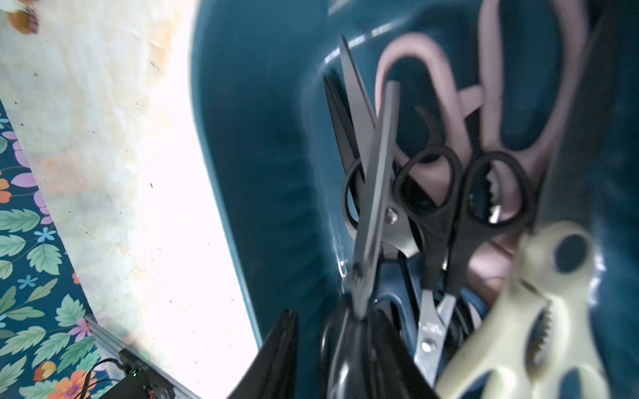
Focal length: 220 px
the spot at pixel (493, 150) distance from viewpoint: 94 millimetres
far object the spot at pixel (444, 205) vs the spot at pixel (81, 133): the spot at pixel (81, 133)
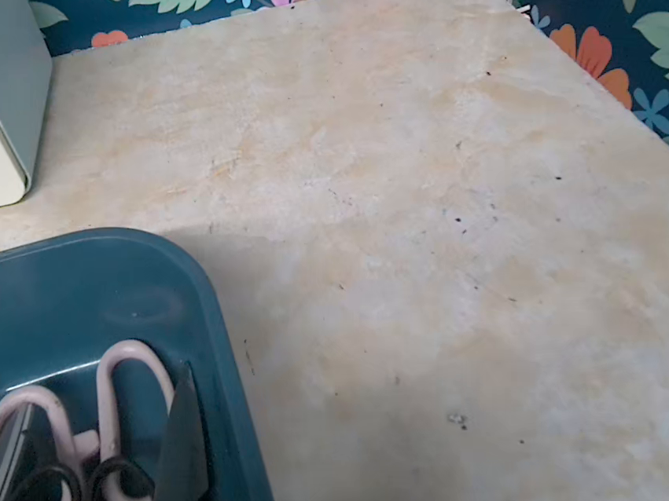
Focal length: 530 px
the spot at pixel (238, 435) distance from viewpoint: 143 millimetres
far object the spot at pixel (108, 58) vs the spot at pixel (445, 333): the spot at pixel (108, 58)
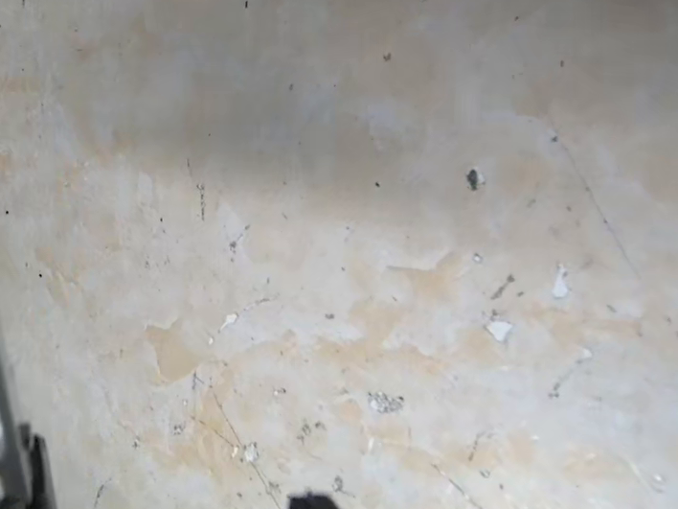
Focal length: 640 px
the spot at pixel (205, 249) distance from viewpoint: 302 millimetres
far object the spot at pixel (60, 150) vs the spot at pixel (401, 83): the spot at pixel (60, 150)
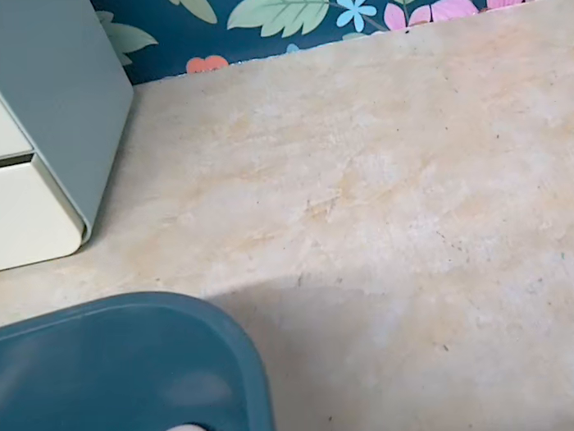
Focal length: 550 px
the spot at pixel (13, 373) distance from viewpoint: 194 millimetres
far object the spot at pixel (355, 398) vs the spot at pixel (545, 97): the spot at pixel (545, 97)
